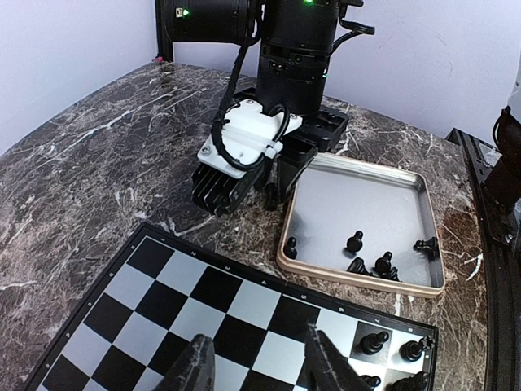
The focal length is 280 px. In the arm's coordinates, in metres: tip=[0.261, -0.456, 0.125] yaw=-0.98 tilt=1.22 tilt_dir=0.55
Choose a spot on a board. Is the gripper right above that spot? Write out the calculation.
Board: at (167, 291)
Going straight down, the gripper lands at: (247, 380)
Error right in the image ≈ -0.063 m
Error up in the image ≈ 0.065 m
Image right, in the arm's axes = (cos(yaw), sin(yaw)) = (cos(-0.98), sin(-0.98)) = (0.557, -0.830)
Image up, in the arm's axes = (-sin(yaw), cos(yaw)) = (0.830, 0.557)
Move = error right × image right + error up × image up = -0.063 × (0.557, -0.830) + 0.065 × (0.830, 0.557) = (0.019, 0.088) m
New position = tip + move = (0.261, -0.456) + (0.019, 0.088) = (0.280, -0.368) m
Length of the move = √(0.019² + 0.088²) = 0.090 m
Lined up (within 0.02 m)? 0.090 ≥ 0.02, so no
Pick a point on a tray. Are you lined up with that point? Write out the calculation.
Tray: at (344, 195)
Going straight down, the gripper lands at: (247, 380)
Error right in the image ≈ 0.110 m
Error up in the image ≈ 0.194 m
Image right, in the arm's axes = (cos(yaw), sin(yaw)) = (cos(-0.98), sin(-0.98)) = (0.557, -0.830)
Image up, in the arm's axes = (-sin(yaw), cos(yaw)) = (0.830, 0.557)
Move = error right × image right + error up × image up = 0.110 × (0.557, -0.830) + 0.194 × (0.830, 0.557) = (0.222, 0.017) m
New position = tip + move = (0.261, -0.456) + (0.222, 0.017) = (0.483, -0.439) m
Length of the move = √(0.222² + 0.017²) = 0.223 m
Lined up (within 0.02 m)? 0.223 ≥ 0.02, so no
